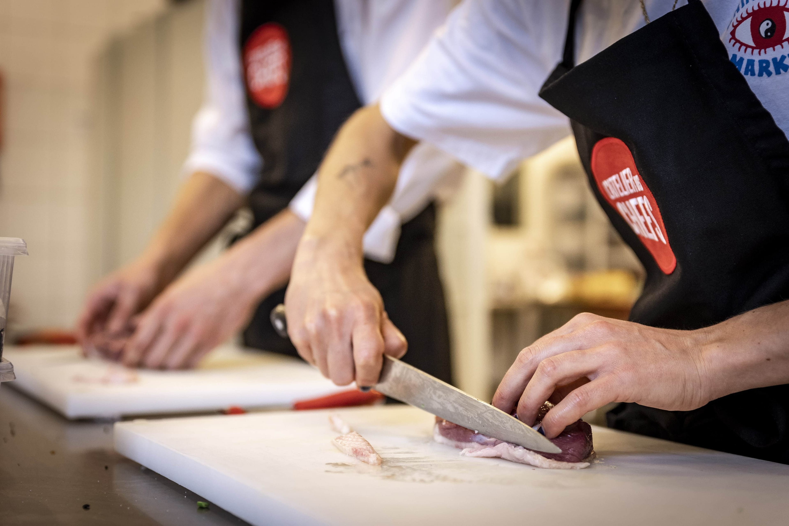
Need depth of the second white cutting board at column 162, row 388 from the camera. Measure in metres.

1.286 metres

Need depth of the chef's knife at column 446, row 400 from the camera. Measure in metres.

1.016 metres

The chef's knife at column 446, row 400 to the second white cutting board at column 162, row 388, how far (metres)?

0.422 metres

